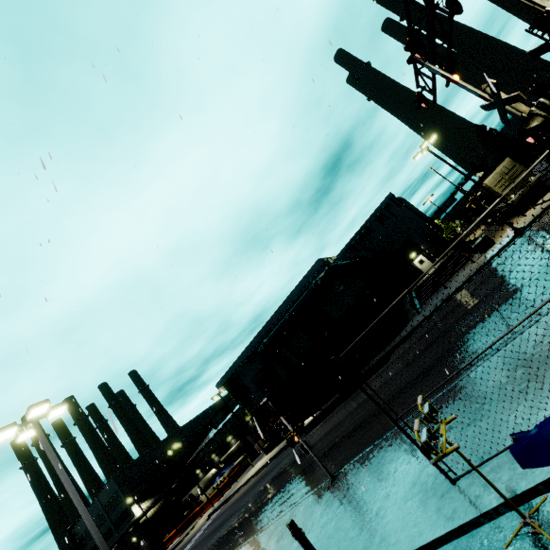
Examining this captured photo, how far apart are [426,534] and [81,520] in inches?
3239

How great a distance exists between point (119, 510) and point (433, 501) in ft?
225

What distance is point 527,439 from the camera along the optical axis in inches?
178

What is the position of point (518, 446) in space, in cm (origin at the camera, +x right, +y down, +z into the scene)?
(383, 269, 462)

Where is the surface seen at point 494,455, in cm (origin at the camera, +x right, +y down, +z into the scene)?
(384, 313, 514)

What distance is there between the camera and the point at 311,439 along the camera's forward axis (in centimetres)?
2293

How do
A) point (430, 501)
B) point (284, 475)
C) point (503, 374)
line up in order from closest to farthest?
point (430, 501) < point (503, 374) < point (284, 475)

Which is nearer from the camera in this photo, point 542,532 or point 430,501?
point 542,532

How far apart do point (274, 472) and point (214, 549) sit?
6736 millimetres

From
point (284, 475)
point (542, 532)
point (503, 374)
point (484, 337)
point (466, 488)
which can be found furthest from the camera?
point (284, 475)

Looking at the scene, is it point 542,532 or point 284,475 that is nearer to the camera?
point 542,532

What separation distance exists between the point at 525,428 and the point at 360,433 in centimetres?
998

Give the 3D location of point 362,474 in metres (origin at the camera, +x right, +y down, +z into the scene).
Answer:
(2.72, 6.15, 9.20)

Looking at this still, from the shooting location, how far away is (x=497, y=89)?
282 inches

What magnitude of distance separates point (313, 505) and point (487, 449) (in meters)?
7.51

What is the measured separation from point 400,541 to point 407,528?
264mm

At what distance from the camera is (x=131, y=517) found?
5273cm

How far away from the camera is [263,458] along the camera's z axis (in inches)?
1507

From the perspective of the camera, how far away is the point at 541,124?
6.96 metres

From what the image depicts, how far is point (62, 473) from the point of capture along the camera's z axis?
12.0m

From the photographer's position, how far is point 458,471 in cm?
566

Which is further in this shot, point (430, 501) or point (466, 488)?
point (430, 501)

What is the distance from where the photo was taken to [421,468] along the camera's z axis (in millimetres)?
6812
